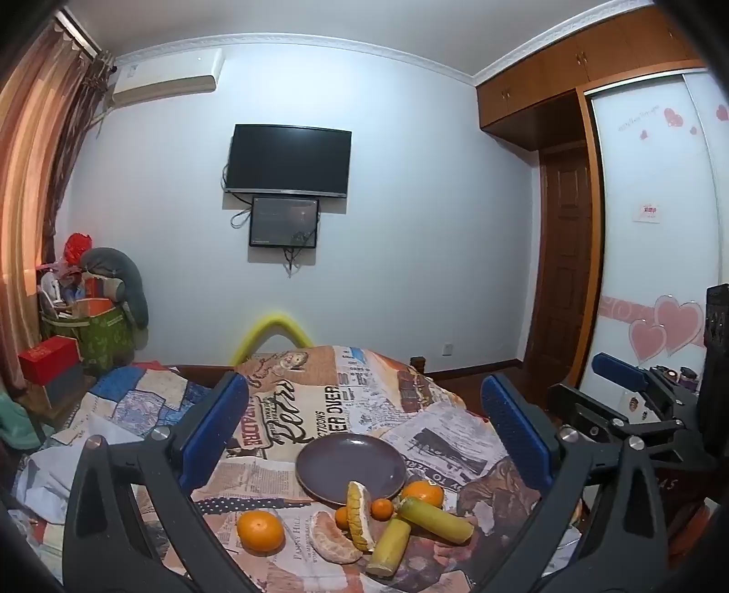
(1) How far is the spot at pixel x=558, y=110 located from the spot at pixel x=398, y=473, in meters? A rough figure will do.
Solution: Roughly 2.1 m.
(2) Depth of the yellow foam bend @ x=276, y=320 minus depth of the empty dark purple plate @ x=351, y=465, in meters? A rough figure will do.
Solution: Roughly 1.2 m.
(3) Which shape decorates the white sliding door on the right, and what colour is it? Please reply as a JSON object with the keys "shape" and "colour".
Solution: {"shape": "heart", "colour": "pink"}
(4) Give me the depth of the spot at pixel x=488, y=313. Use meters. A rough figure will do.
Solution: Roughly 2.2 m.
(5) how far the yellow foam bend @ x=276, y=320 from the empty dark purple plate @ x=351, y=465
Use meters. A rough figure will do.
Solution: Roughly 1.3 m.
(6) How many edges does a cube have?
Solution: Twelve edges
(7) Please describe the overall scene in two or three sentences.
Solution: The photograph shows a room with pale walls, a curtain on the left and wooden cabinets above a sliding door on the right. Two dark screens are mounted on the far wall, and an air conditioner hangs near the ceiling. In the foreground, a plate and several pieces of fruit or similar food rest on a printed cover, with black and blue gripper parts in view.
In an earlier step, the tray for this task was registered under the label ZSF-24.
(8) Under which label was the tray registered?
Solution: ZSF-24
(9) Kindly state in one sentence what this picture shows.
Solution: The picture shows a plate and assorted fruit-like items on a patterned cover in a furnished room, viewed between robotic gripper parts.
